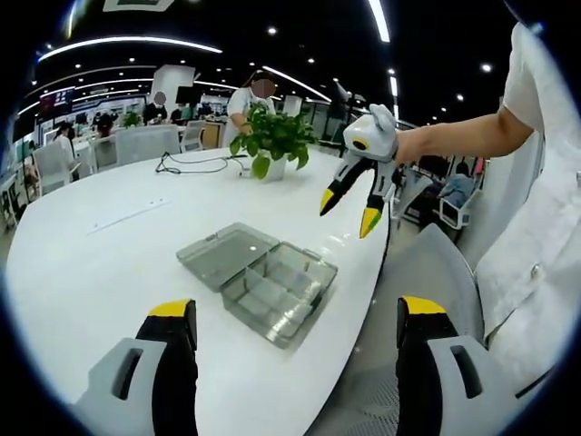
what is distance of the point at x=351, y=356 to the camera
Reply in plain English.
The point at x=351, y=356 is at a depth of 21.8 centimeters.
Is the point at x=438, y=175 nearer the camera than the point at x=383, y=77 is? Yes or no?
Yes.
the camera and the point at x=360, y=104 less than 280 centimeters apart? Yes or no?
No.
What is the depth value of the point at x=299, y=283? Reply in plain English.
The point at x=299, y=283 has a depth from the camera of 32.6 centimeters.
Which object lies further away from the lens, the point at x=303, y=357 or the point at x=312, y=213? Reply in plain English.
Of the point at x=303, y=357 and the point at x=312, y=213, the camera is farther from the point at x=312, y=213.
Length of the straight line joining the point at x=299, y=283 and the point at x=438, y=175? Reply in plain English.
The distance from the point at x=299, y=283 to the point at x=438, y=175 is 377.4 centimeters.
